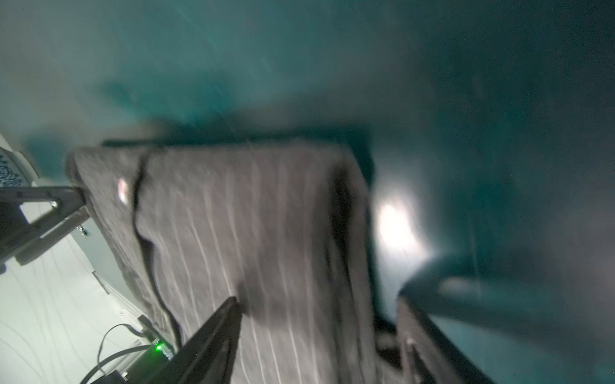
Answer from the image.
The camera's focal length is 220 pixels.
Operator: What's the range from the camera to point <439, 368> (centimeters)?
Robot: I'd estimate 6.2 cm.
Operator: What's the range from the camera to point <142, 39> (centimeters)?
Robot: Point <142, 39> sits about 9.6 cm away.
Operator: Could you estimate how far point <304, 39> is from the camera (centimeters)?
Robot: Depth: 6.8 cm.
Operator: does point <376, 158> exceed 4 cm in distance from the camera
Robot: Yes
